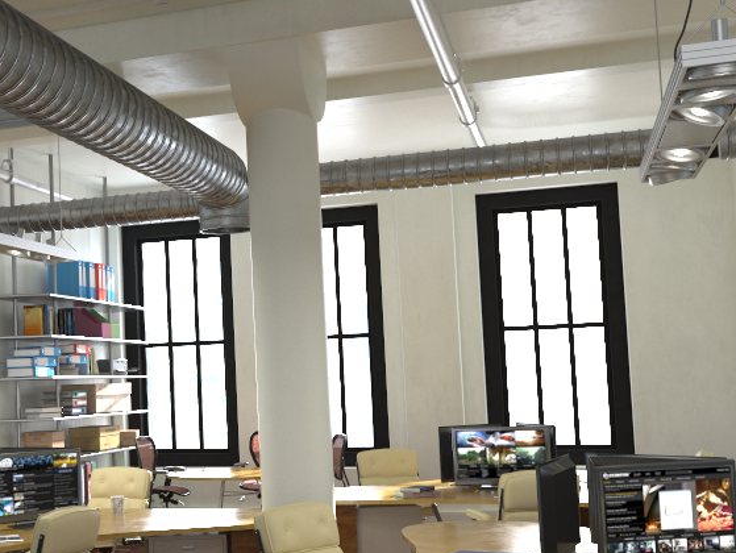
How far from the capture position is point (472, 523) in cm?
837

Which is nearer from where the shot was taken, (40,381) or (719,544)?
(719,544)

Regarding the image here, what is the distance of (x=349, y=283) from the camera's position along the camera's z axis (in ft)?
71.8

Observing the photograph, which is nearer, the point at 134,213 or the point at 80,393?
the point at 134,213

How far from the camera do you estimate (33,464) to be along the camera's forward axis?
8.30 m

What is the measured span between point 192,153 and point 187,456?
748 centimetres

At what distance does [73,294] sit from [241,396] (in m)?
2.88

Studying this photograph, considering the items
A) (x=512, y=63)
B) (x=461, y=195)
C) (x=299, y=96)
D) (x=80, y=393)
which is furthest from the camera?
(x=461, y=195)

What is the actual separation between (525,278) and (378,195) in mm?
7740

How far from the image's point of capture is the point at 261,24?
8289 millimetres

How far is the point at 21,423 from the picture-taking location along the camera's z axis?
1272 centimetres

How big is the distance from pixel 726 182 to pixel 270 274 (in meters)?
7.69

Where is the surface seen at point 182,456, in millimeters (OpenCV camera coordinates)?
(-2426, 2399, 15448)

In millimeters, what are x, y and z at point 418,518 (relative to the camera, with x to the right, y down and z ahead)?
(411, 2078, 10388)

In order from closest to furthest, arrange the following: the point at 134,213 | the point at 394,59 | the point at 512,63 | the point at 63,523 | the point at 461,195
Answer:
the point at 63,523, the point at 394,59, the point at 512,63, the point at 134,213, the point at 461,195

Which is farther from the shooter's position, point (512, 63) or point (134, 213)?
point (134, 213)

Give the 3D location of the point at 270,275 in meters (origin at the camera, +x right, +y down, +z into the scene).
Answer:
(-0.69, -0.01, 8.44)

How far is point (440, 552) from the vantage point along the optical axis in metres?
7.00

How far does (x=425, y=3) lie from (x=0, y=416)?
7.13 metres

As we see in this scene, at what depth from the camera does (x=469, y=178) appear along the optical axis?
10877 mm

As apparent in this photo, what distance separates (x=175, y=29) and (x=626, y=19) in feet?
10.1

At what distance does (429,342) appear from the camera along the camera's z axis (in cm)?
1464

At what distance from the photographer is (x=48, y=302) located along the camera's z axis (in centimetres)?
1298
